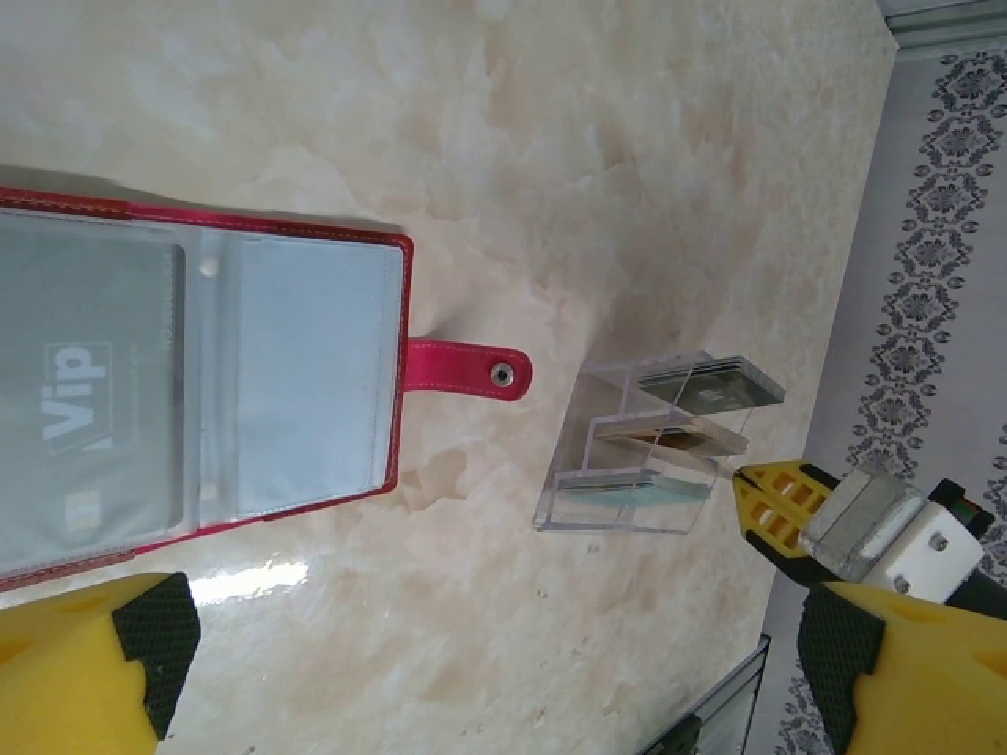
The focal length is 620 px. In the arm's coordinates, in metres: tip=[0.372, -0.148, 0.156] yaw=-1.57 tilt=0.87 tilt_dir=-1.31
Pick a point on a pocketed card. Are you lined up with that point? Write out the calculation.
Pocketed card: pixel (77, 395)
Going straight down, the gripper lands at: (156, 422)
Gap right in the picture ≈ -0.019 m
Gap up in the picture ≈ 0.011 m
Picture right, in the arm's axes = (cos(yaw), sin(yaw)) = (cos(-1.57), sin(-1.57)) = (0.001, -1.000)
Picture up, in the arm's axes = (-sin(yaw), cos(yaw)) = (1.000, 0.001)
Move = gap right × picture right + gap up × picture up = -0.019 × (0.001, -1.000) + 0.011 × (1.000, 0.001) = (0.011, 0.019) m
New position = tip + move = (0.372, -0.148) + (0.011, 0.019) = (0.383, -0.129) m
Distance to move = √(0.011² + 0.019²) = 0.022 m
Lined up (within 0.02 m)? 0.022 ≥ 0.02, so no
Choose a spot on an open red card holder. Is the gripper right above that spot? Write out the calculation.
Open red card holder: pixel (299, 378)
Going straight down, the gripper lands at: (156, 422)
Gap right in the picture ≈ 0.046 m
Gap up in the picture ≈ 0.004 m
Picture right, in the arm's axes = (cos(yaw), sin(yaw)) = (cos(-1.57), sin(-1.57)) = (0.001, -1.000)
Picture up, in the arm's axes = (-sin(yaw), cos(yaw)) = (1.000, 0.001)
Move = gap right × picture right + gap up × picture up = 0.046 × (0.001, -1.000) + 0.004 × (1.000, 0.001) = (0.004, -0.046) m
New position = tip + move = (0.372, -0.148) + (0.004, -0.046) = (0.376, -0.194) m
Distance to move = √(0.004² + (-0.046)²) = 0.046 m
Lined up (within 0.02 m)? 0.046 ≥ 0.02, so no
